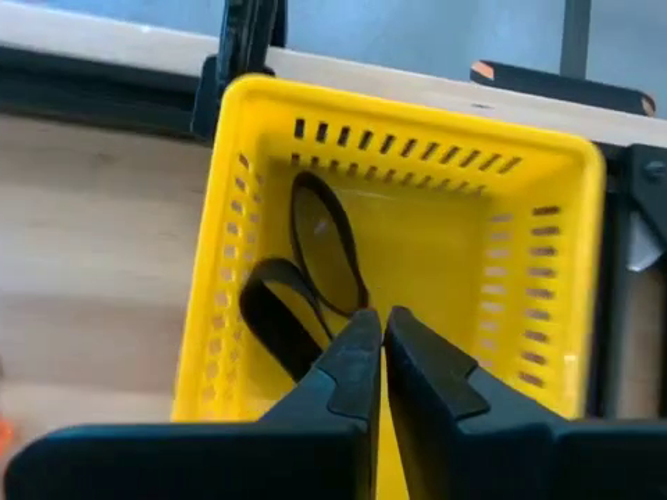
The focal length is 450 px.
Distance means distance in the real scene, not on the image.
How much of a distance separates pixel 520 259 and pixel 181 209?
12.9 cm

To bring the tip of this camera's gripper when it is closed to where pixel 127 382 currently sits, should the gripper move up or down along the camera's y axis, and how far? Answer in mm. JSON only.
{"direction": "down", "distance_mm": 32}

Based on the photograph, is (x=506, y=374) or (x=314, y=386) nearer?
(x=314, y=386)

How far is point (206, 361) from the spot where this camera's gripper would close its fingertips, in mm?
52

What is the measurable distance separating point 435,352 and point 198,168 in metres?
0.131

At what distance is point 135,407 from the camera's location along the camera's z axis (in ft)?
0.560

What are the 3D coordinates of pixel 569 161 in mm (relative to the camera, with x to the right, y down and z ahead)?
(74, -28, 139)

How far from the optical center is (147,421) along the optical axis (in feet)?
0.561

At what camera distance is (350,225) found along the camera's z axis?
0.586 ft

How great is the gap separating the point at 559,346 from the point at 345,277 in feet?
0.259

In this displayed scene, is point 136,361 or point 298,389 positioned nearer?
point 298,389

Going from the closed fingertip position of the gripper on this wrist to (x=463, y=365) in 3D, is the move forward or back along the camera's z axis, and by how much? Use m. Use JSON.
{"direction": "back", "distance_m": 0.036}

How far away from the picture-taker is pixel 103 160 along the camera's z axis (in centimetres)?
17.4

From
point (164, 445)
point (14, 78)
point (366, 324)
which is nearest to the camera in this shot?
point (164, 445)

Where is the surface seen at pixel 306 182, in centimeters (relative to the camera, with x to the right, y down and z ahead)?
(-1.0, -2.6, 17.1)

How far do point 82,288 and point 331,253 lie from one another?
9.5cm

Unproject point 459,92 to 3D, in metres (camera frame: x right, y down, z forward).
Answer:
(0.054, -0.067, 0.189)

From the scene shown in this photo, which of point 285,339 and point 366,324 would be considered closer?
point 366,324

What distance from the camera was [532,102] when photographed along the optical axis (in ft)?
0.630

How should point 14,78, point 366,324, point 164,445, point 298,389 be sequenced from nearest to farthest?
point 164,445 < point 298,389 < point 366,324 < point 14,78

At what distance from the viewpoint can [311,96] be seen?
12.5cm

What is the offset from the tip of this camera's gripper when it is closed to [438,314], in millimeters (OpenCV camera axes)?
(29, 8, 73)

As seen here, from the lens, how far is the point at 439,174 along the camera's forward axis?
16.5 centimetres

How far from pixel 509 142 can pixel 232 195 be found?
0.276 ft

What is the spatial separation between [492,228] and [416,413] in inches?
4.90

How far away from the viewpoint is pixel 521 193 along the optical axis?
166 millimetres

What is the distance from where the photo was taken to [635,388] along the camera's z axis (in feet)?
0.621
